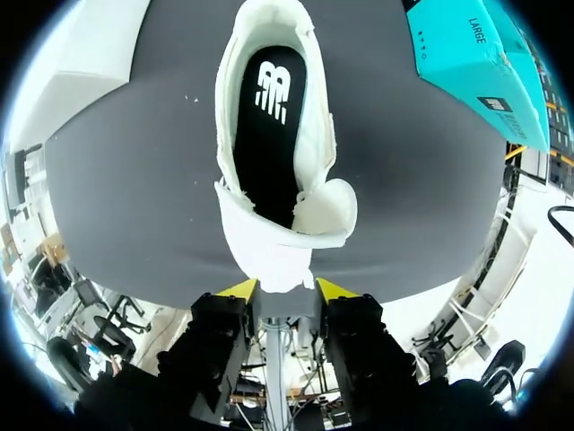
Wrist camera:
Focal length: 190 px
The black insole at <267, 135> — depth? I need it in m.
roughly 0.166m
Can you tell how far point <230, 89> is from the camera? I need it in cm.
roughly 11.8cm
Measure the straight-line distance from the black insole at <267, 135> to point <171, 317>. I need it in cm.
roughly 144.2cm
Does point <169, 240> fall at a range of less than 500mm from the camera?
yep
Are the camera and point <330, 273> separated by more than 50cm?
nope
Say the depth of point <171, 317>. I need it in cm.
roughly 101.8cm
